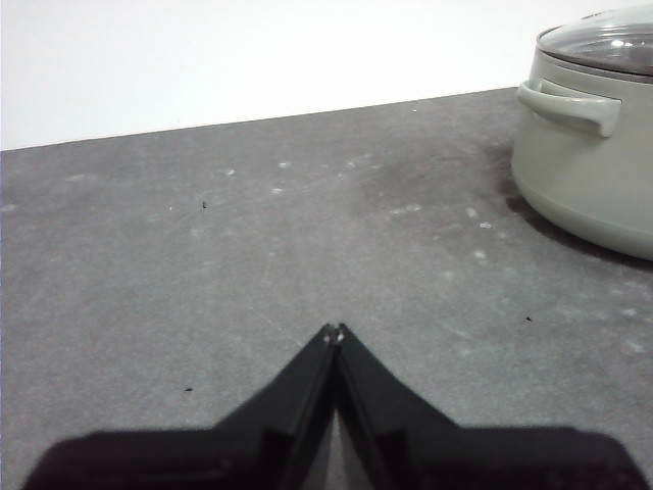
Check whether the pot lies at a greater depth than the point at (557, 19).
No.
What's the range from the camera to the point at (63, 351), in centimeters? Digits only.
30.4
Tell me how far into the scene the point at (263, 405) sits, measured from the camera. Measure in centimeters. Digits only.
8.6
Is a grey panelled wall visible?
No.
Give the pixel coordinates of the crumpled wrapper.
Not in frame.
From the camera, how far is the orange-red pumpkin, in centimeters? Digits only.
No orange-red pumpkin in this image.
